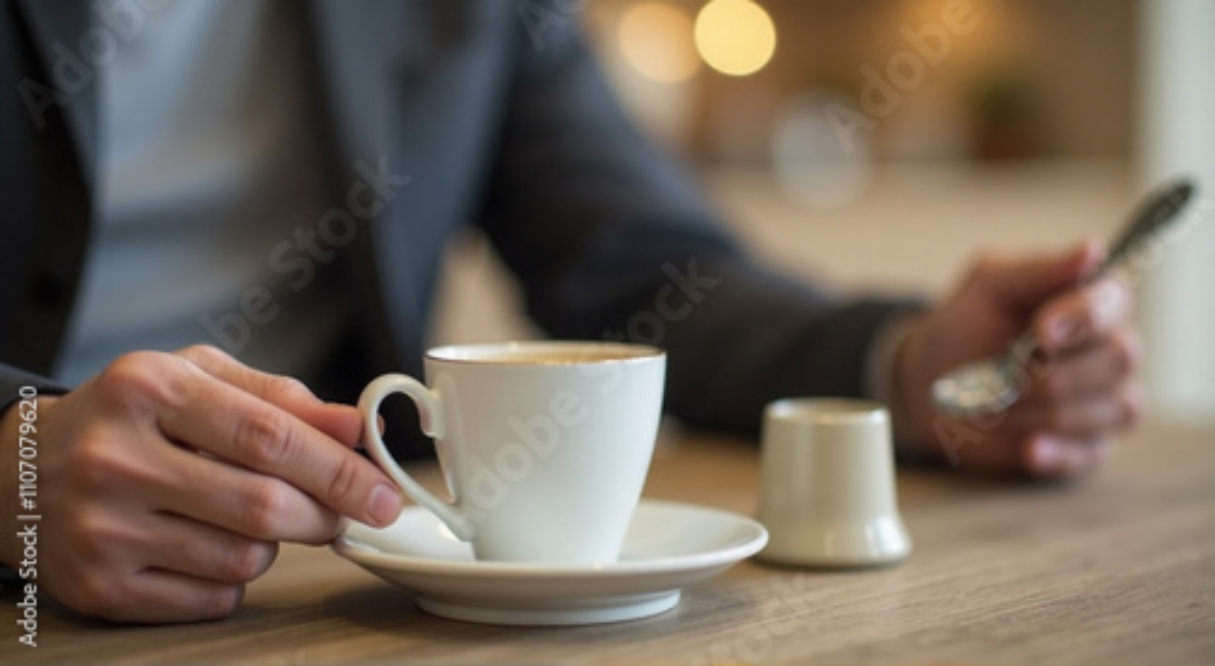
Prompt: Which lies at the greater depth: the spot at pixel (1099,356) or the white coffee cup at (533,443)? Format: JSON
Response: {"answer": "spot at pixel (1099,356)"}

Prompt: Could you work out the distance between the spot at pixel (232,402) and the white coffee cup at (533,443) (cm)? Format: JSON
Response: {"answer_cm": 9.8}

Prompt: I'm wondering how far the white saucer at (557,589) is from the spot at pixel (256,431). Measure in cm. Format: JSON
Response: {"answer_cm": 10.7}

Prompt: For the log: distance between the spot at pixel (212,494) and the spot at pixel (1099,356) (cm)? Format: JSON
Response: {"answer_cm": 45.7}

